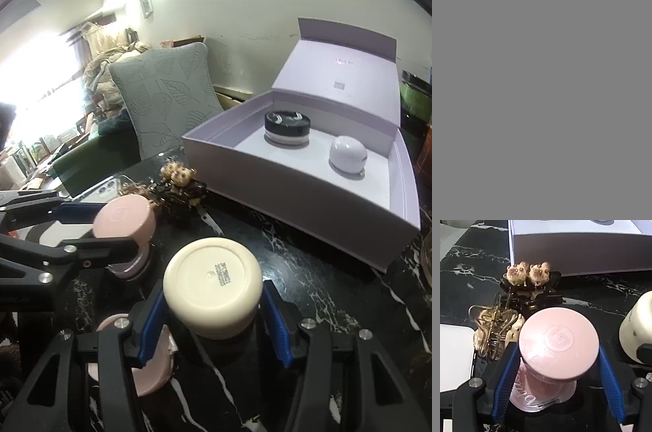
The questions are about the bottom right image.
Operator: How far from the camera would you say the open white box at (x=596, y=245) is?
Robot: About 17.5 centimeters.
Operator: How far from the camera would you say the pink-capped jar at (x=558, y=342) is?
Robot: About 11.6 centimeters.
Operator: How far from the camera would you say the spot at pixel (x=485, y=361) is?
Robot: About 15.7 centimeters.
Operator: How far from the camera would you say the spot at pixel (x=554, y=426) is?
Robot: About 13.6 centimeters.
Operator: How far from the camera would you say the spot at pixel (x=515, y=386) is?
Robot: About 13.8 centimeters.
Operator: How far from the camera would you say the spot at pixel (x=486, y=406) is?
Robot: About 7.4 centimeters.
